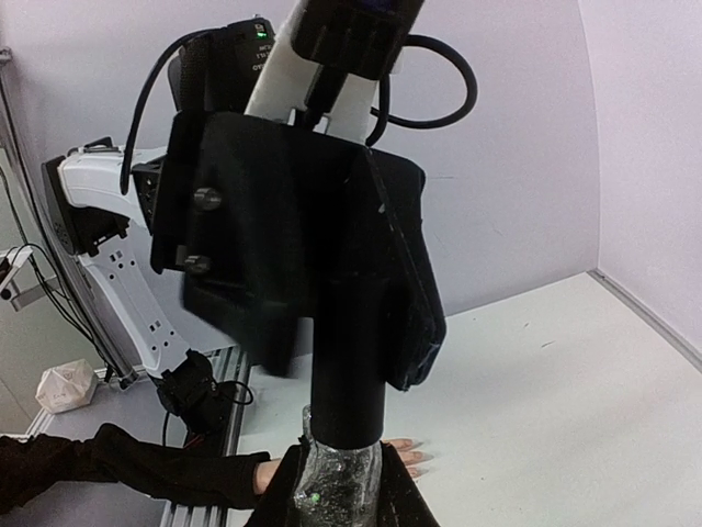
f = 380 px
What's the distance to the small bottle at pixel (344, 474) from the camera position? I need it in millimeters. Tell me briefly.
Maybe 72 mm.

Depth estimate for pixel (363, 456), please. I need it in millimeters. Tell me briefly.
Somewhere near 75 mm.

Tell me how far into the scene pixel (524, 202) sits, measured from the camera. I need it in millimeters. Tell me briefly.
About 625 mm.

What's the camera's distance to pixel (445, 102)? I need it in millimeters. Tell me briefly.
Close to 546 mm.

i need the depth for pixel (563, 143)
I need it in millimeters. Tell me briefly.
It's roughly 582 mm from the lens.

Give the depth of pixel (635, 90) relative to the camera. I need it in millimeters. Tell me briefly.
The camera is 434 mm from pixel (635, 90).

